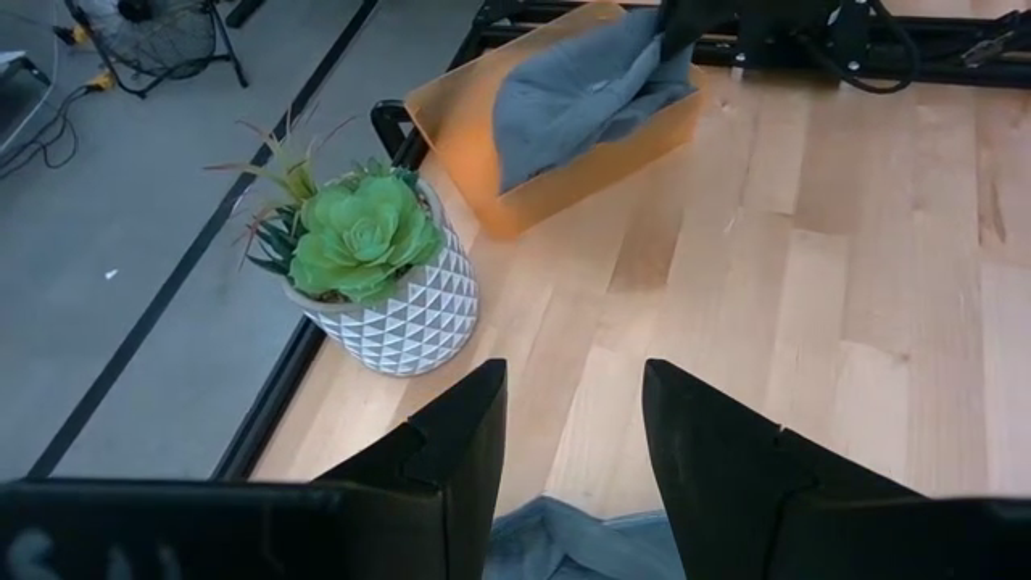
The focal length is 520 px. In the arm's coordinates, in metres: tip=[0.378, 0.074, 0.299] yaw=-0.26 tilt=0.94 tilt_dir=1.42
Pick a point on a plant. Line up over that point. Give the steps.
Plant: at (345, 236)
Going straight down, the gripper lands at: (600, 558)
Offset right in the picture: about -0.149 m
Offset up in the picture: about 0.178 m
Picture right, in the arm's axes = (cos(yaw), sin(yaw)) = (cos(-0.26), sin(-0.26)) = (0.966, -0.257)
Picture up, in the arm's axes = (-sin(yaw), cos(yaw)) = (0.257, 0.966)
Move = offset right * picture right + offset up * picture up = -0.149 * (0.966, -0.257) + 0.178 * (0.257, 0.966) = (-0.098, 0.210) m
Target = tip + move = (0.378, 0.074) + (-0.098, 0.210) = (0.280, 0.284) m
Distance to move = sqrt((-0.098)^2 + 0.210^2) = 0.232 m
Lined up already (within 0.02 m)? 0.232 >= 0.02, so no
